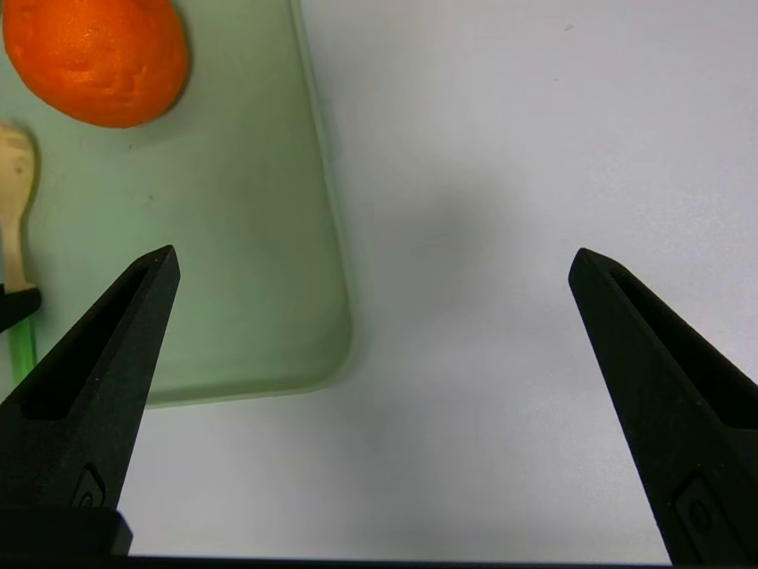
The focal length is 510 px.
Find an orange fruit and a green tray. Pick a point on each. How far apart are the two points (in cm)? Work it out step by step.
Orange fruit: pixel (97, 50), depth ≈ 21.5 cm
Green tray: pixel (202, 180), depth ≈ 27.7 cm
Offset across the image ≈ 5.1 cm
Depth offset = 27.7 − 21.5 = 6.2 cm
Total distance = √(offset across the image² + depth offset²) = √(5.1² + 6.2²) = 8.0 cm
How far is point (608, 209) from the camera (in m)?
0.22
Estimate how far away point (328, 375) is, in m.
0.27
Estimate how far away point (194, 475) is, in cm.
29.9
